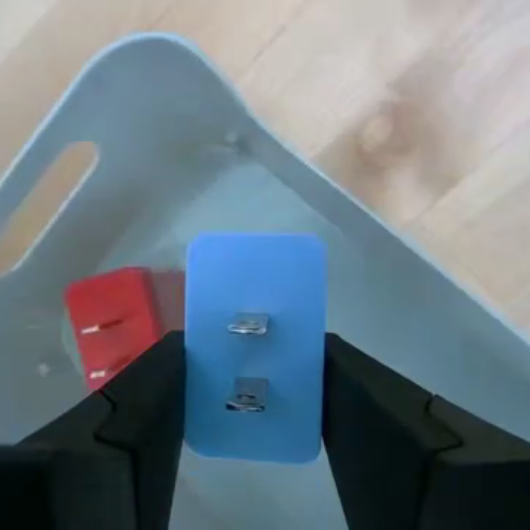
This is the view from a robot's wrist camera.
How far from the camera would you say the red plug block at (112, 306) is?
1: 7.1 centimetres
2: 16.6 centimetres
3: 10.8 centimetres
=> 2: 16.6 centimetres
How distant is the red plug block at (112, 306) from the blue block at (255, 273)?
1: 5.2 centimetres
2: 8.5 centimetres
3: 3.2 centimetres
=> 2: 8.5 centimetres
Estimate the blue block at (255, 273)'s real width, not how big it looks in the image.
1: 4.5 centimetres
2: 2.6 centimetres
3: 7.7 centimetres
=> 2: 2.6 centimetres
Longest visible extent of the blue block at (255, 273)?
1: 39.2 centimetres
2: 4.3 centimetres
3: 9.0 centimetres
4: 18.8 centimetres
=> 2: 4.3 centimetres
